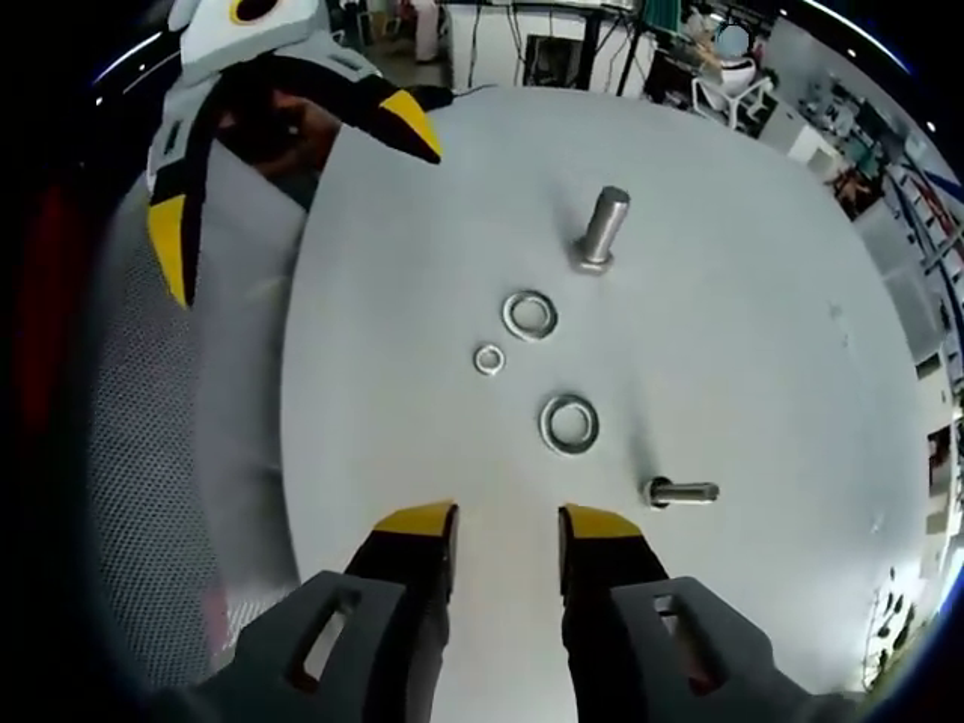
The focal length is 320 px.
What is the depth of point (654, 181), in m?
0.263
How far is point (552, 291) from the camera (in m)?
0.207
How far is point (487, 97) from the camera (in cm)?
32.5
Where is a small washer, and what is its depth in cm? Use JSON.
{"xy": [523, 297], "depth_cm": 20.2}
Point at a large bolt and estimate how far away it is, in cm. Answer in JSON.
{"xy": [591, 256], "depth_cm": 20.0}
